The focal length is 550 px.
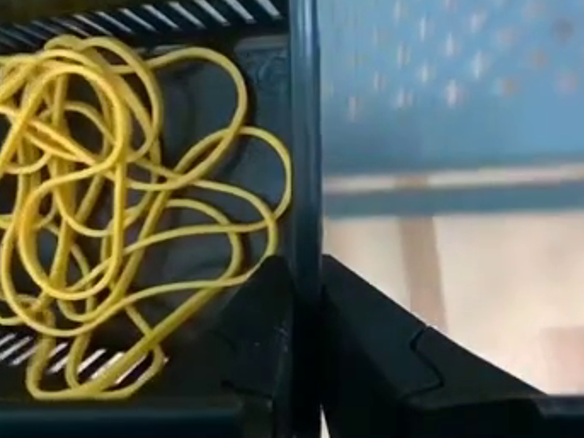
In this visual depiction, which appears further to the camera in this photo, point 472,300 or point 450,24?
point 472,300

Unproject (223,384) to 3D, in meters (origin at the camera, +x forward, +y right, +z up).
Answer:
(0.061, -0.008, -0.018)

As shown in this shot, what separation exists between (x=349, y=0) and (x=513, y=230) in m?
0.156

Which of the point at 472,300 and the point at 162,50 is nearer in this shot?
the point at 162,50

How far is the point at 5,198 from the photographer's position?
6.98 inches

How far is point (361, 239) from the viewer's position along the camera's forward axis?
0.323 m

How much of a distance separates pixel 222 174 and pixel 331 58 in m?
0.073

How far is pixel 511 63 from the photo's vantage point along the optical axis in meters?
0.177

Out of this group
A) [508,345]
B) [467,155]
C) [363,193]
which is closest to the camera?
[467,155]

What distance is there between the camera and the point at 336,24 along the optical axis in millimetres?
205

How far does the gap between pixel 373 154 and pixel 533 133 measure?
0.050m

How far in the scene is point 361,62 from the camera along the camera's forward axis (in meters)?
0.199

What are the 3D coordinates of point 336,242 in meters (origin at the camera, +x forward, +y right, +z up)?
(0.328, 0.025, -0.014)

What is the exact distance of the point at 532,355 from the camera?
28.7 centimetres

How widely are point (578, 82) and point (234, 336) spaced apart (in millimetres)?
145

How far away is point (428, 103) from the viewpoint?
18.6cm

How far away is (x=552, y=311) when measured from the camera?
286 millimetres
